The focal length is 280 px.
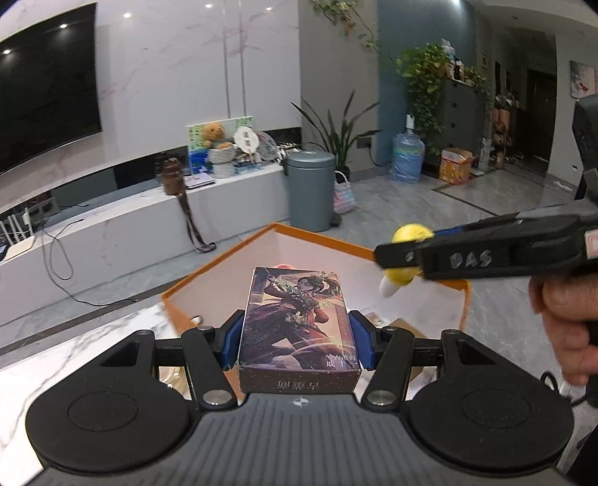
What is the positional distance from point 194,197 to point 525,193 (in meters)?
3.073

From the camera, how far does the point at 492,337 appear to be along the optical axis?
2.615ft

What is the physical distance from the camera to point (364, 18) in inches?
59.96

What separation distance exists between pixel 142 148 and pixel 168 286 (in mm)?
736

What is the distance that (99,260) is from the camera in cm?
107.6

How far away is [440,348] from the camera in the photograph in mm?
87

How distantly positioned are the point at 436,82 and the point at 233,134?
1.792 meters

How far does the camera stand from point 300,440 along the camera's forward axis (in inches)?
1.87

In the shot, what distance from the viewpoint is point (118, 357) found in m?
0.074

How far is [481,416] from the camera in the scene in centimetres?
4.5

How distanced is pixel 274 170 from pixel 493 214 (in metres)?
1.609

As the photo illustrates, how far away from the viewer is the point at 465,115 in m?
2.170

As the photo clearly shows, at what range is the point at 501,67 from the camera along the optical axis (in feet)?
10.529

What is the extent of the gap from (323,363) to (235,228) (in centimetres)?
140.8

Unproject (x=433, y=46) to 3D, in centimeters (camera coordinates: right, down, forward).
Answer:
(120.7, -182.3, 179.8)

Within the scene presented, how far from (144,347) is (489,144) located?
3.727 meters

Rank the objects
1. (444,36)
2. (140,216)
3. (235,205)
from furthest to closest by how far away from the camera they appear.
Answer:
1. (444,36)
2. (235,205)
3. (140,216)

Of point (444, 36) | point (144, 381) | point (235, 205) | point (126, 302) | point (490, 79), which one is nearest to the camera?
point (144, 381)

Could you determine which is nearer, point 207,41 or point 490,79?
point 207,41

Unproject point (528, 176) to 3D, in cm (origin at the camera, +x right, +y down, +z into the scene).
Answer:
(324.2, -103.0, 284.9)

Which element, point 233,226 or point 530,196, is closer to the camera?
point 233,226

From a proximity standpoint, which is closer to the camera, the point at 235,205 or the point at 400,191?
the point at 235,205

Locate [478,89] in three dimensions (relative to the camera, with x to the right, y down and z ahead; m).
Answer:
(1.972, -1.764, 2.221)
